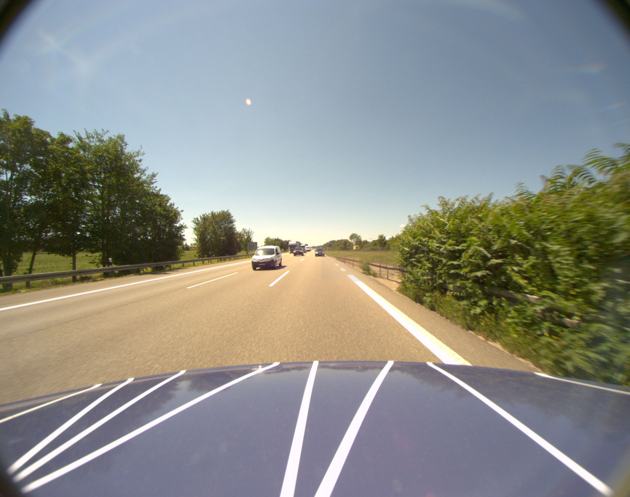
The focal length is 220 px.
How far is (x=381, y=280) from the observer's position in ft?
34.3

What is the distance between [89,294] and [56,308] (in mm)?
2291

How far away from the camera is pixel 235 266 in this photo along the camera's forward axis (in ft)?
71.4

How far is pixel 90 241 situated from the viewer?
56.7ft

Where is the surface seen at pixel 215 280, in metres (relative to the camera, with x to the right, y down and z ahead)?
(-5.55, 1.64, 12.18)

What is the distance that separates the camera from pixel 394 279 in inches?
423

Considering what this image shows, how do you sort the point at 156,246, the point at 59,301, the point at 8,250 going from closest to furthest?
1. the point at 59,301
2. the point at 8,250
3. the point at 156,246

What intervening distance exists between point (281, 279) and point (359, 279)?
13.6 ft

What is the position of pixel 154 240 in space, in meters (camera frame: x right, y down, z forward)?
(-18.28, -1.23, 25.01)

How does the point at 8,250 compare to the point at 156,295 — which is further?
the point at 8,250

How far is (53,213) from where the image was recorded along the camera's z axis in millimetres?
15089

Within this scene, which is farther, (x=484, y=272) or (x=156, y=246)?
(x=156, y=246)

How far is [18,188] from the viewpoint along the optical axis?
14870 mm

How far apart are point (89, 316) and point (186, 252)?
24.3m

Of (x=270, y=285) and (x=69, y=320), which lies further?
(x=270, y=285)

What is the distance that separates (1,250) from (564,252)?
83.0 feet

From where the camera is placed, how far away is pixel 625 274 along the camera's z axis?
2070 mm

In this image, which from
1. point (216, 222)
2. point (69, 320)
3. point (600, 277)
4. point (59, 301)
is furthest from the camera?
point (216, 222)

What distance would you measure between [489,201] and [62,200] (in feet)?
78.9

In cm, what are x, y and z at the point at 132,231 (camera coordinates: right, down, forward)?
(-1634, -177, 1972)

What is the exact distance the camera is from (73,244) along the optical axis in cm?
1635

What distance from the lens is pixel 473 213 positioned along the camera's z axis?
4.68 m

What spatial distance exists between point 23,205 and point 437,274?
84.3ft
